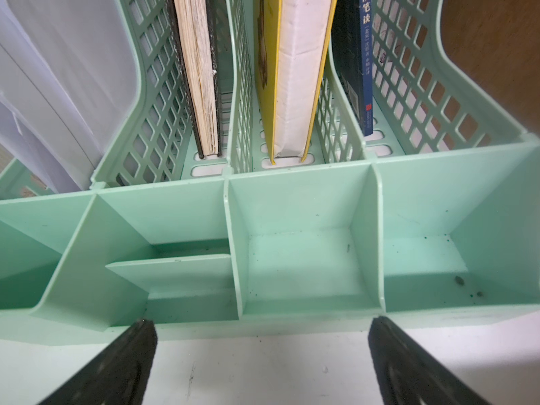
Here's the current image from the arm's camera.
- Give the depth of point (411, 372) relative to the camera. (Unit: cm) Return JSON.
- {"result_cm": 7.3}
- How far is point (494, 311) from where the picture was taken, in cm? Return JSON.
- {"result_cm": 12.5}
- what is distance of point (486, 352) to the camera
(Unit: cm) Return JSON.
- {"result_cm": 14.5}
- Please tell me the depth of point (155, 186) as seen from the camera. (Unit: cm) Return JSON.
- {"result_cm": 13.0}
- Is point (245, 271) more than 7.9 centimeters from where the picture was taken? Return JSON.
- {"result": true}
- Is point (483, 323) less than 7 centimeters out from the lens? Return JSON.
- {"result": false}
